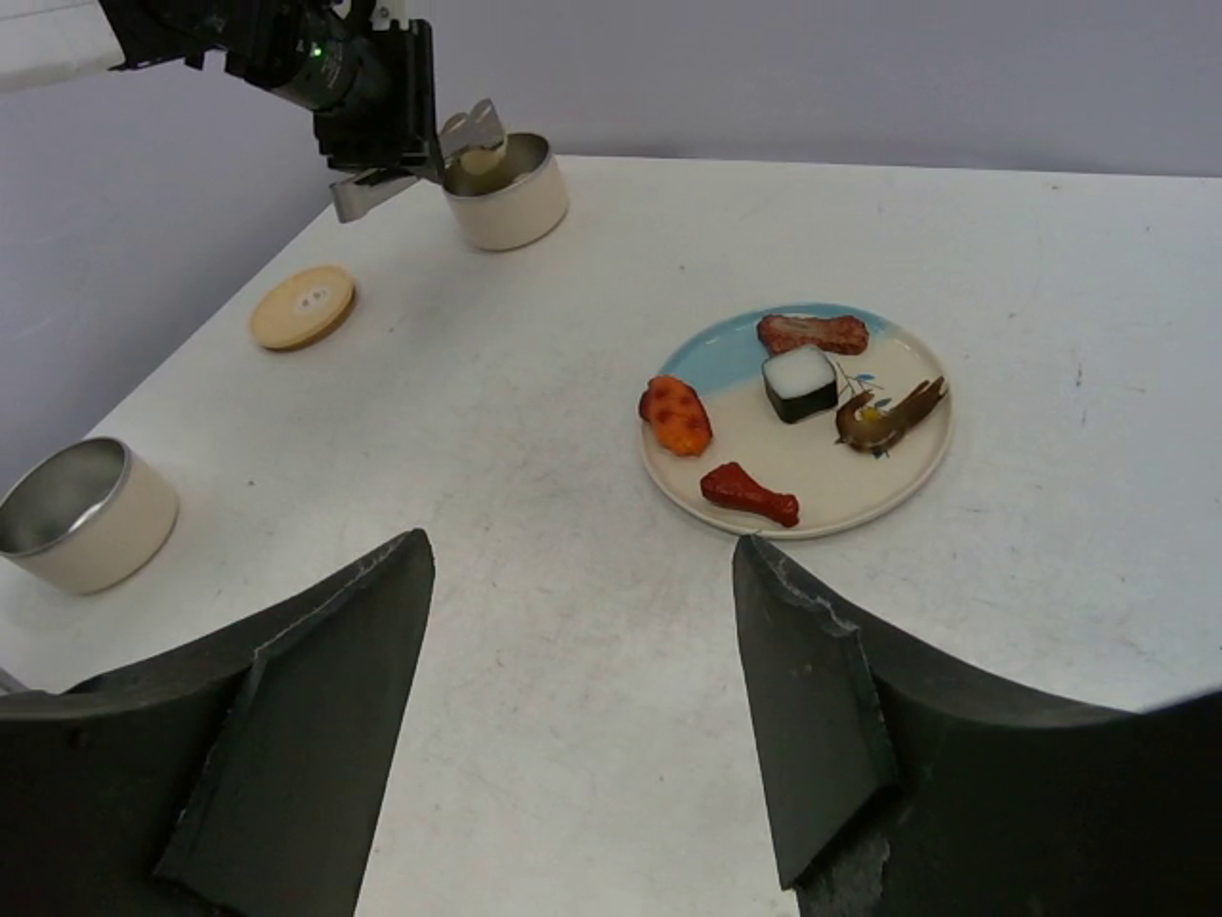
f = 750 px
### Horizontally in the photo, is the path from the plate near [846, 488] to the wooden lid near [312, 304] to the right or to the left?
left

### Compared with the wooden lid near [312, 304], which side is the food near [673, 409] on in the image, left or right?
right

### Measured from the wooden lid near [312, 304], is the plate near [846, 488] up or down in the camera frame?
down

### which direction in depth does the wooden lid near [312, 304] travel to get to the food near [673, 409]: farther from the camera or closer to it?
closer

